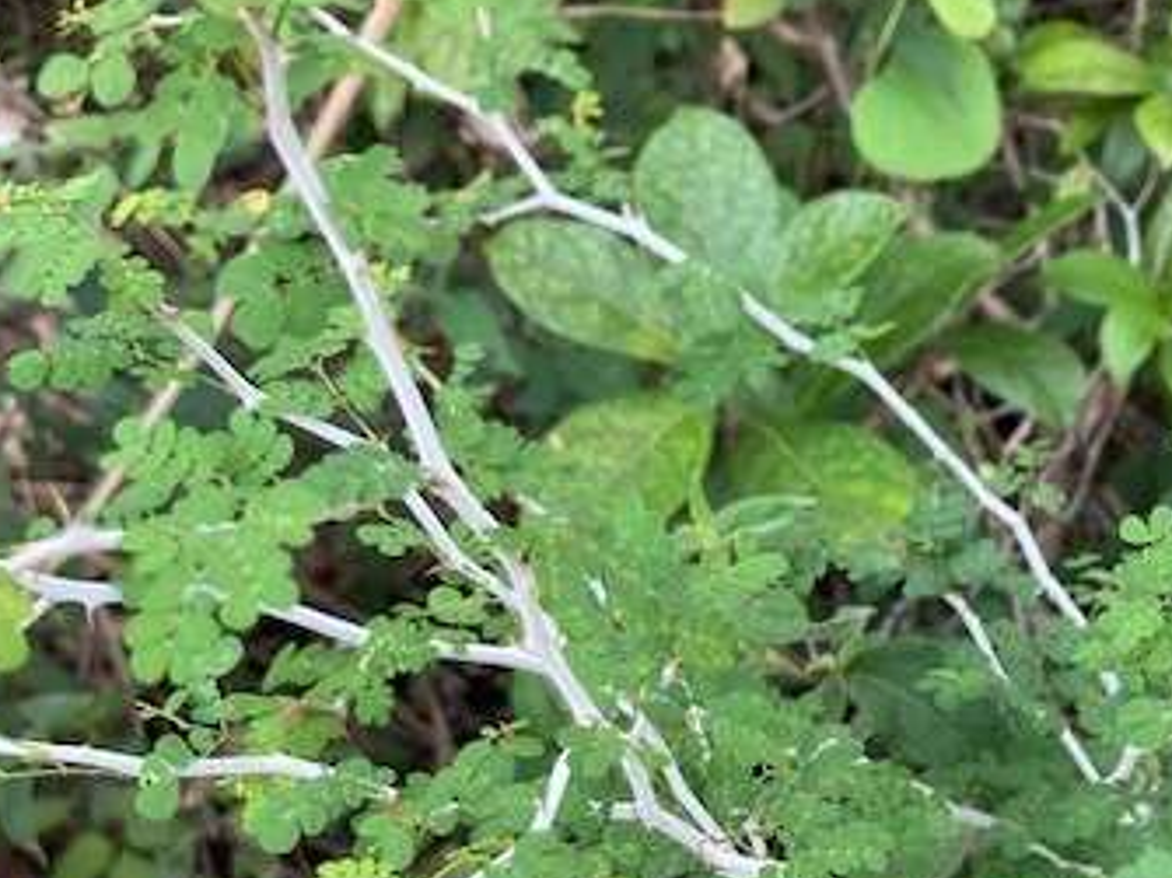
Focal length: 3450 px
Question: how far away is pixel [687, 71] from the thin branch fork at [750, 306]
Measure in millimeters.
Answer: 234 millimetres

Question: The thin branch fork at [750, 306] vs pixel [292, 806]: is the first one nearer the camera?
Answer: no

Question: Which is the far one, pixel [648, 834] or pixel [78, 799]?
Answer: pixel [78, 799]

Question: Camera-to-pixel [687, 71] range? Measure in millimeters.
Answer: 1168 millimetres

